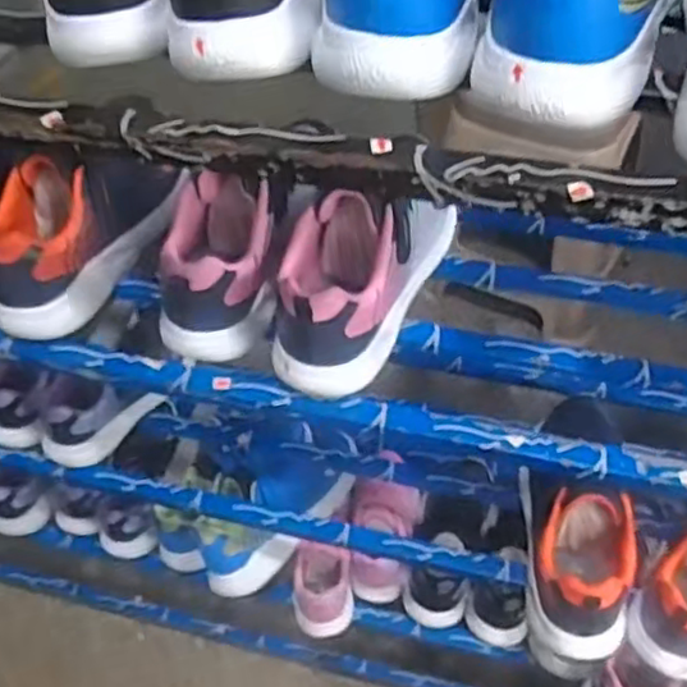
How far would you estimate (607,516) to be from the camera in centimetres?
70.2

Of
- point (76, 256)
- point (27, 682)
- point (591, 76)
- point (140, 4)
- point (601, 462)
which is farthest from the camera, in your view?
point (27, 682)

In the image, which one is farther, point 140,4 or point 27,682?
point 27,682

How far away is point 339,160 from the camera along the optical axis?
1.326 ft

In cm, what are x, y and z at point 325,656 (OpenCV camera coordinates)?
(-2.7, 46.4, 119.7)

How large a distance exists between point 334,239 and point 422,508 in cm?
50.9

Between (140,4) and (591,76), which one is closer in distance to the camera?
(591,76)

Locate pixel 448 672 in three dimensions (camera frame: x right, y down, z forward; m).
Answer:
(0.166, 0.522, 1.282)

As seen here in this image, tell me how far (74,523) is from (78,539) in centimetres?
2.6

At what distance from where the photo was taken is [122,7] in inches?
17.04

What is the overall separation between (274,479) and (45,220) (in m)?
0.413

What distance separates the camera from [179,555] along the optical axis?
992mm

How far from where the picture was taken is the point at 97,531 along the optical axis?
1.032 m

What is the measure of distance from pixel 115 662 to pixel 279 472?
1.931 ft

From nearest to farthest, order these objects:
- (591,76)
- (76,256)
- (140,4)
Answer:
(591,76)
(140,4)
(76,256)

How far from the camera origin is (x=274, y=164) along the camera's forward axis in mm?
415

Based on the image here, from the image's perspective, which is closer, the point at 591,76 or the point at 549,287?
the point at 591,76

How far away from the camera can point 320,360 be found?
58.5 centimetres

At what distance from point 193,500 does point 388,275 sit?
1.247 feet

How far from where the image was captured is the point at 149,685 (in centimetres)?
128.2

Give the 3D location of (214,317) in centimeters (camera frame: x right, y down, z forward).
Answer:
(-9.5, -1.9, 59.6)

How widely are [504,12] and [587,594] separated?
478 mm

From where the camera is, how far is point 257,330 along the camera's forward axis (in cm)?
62.6
